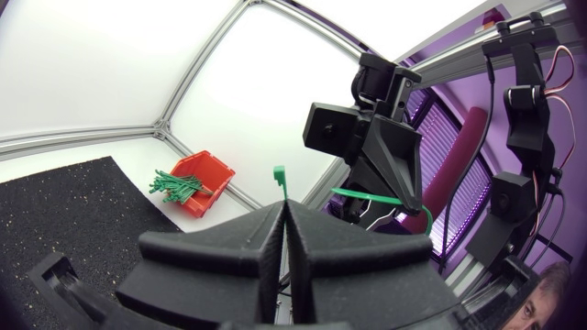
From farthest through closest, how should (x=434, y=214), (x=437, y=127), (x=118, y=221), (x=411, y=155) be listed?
(x=437, y=127)
(x=434, y=214)
(x=118, y=221)
(x=411, y=155)

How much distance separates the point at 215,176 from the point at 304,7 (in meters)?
0.783

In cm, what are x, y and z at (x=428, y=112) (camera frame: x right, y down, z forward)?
(195.7, -50.8, 231.1)

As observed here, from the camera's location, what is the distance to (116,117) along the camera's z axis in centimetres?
54.1

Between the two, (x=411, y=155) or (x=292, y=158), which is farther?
(x=292, y=158)

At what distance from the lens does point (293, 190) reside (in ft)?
2.718

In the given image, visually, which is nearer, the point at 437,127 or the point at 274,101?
the point at 274,101

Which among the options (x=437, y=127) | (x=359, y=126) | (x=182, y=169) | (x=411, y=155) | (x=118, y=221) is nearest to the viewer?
(x=411, y=155)

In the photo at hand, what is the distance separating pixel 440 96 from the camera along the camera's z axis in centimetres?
207.2

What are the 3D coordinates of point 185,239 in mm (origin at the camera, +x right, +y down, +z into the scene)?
(-23, 21, 42)

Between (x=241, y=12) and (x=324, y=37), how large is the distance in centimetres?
37.0

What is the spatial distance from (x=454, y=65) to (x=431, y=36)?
97 mm

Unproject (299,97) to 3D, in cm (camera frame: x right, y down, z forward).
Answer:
(5.6, -20.0, 78.3)

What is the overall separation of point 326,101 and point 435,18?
51.1 cm

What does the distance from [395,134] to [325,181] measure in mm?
648

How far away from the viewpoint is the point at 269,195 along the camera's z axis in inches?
33.03

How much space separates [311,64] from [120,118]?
29.56 inches

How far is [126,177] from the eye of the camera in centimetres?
45.1

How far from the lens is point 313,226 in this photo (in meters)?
0.061

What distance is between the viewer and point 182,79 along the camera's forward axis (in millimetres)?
773

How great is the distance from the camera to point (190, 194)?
52.0 centimetres

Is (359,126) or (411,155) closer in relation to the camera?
(411,155)

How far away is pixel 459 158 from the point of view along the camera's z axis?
176.1 centimetres
